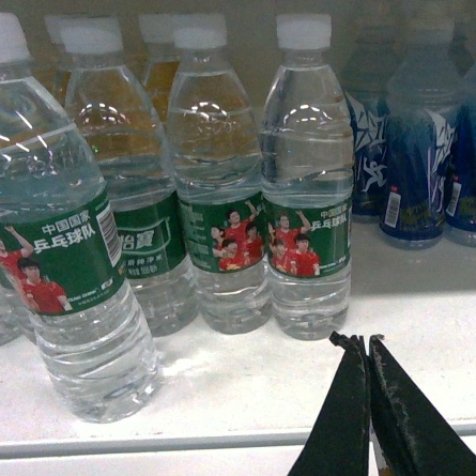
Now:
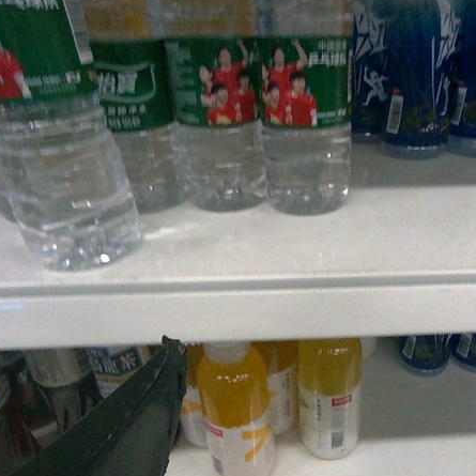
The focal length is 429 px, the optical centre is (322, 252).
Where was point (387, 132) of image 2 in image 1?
[386, 224]
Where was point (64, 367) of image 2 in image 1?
hidden
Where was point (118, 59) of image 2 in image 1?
[137, 222]
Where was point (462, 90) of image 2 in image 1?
[457, 185]
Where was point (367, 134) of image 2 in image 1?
[366, 216]
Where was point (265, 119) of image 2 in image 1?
[271, 263]
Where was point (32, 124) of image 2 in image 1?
[72, 328]
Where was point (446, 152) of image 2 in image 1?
[443, 239]
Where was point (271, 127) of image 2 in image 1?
[276, 272]
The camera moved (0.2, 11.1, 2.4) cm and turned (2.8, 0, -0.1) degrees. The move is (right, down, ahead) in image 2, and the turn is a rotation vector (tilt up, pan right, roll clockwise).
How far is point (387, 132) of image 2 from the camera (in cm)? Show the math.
In image 1: (386, 224)
Lens distortion: small
Without the rotation = (386, 224) rotated by (-2.8, 0, 0.1) degrees = (386, 245)
Parallax in y = 245 − 132 = 113 px
Pixels from centre = 245 − 252 = -7 px
Depth = (focal length × move down − pixels from centre × move ahead) / parallax = (429 × 11.1 − (-7) × 2.4) / 113 = (4761.9 − (-16.8)) / 113 = 4778.7 / 113 = 42.3 cm
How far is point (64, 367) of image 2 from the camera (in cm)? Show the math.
In image 1: hidden, so can't triangulate
Estimated depth ≈ 41.5 cm
